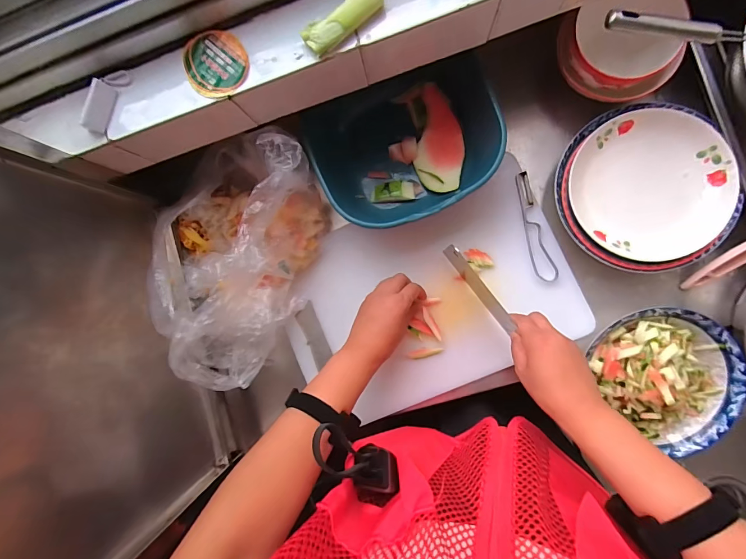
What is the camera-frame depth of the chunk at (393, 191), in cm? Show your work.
Edges: (371, 193), (415, 190)
Physical size across the view ≈ 6.7 cm
Apparent size = √((415 − 371)² + (193 − 190)²) = 44 px
Focal length ≈ 360 px
Distance = focal length × physical size ÷ apparent size = 360 × 6.7 ÷ 44 = 54.8 cm
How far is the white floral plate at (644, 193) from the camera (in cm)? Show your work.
Edges: (568, 183), (739, 183)
Physical size across the view ≈ 22.9 cm
Apparent size = 739 − 568 = 171 px
Distance = focal length × physical size ÷ apparent size = 360 × 22.9 ÷ 171 = 48.2 cm
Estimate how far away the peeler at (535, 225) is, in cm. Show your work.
Edges: (516, 175), (550, 283)
Physical size across the view ≈ 16.5 cm
Apparent size = √((550 − 516)² + (283 − 175)²) = 113 px
Distance = focal length × physical size ÷ apparent size = 360 × 16.5 ÷ 113 = 52.6 cm
